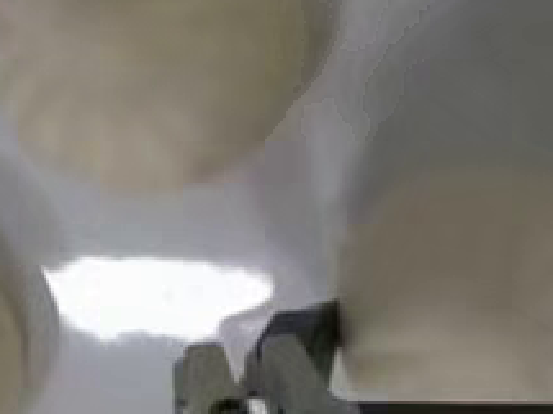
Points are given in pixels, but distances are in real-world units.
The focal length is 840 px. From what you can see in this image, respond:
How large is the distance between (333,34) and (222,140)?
0.045 m

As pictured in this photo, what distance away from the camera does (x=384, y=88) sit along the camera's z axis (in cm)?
23.2

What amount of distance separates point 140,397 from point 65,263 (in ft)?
0.141

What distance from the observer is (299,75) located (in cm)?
22.1

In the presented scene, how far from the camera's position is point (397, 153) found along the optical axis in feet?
0.769

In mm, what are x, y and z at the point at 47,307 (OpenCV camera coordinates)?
(-61, 27, 251)

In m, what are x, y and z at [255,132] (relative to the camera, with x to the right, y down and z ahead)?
(-0.004, -0.019, 0.214)

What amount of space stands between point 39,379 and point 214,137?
9.2 centimetres

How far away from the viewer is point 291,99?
221 millimetres

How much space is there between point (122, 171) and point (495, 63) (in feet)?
0.336

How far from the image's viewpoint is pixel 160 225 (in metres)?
0.245

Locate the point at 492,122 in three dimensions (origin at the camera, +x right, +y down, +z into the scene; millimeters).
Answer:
(61, -24, 230)

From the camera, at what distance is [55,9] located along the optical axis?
20.0cm

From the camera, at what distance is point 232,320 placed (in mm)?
247

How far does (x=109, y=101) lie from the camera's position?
20.3cm

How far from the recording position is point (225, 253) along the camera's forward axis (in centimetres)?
24.5
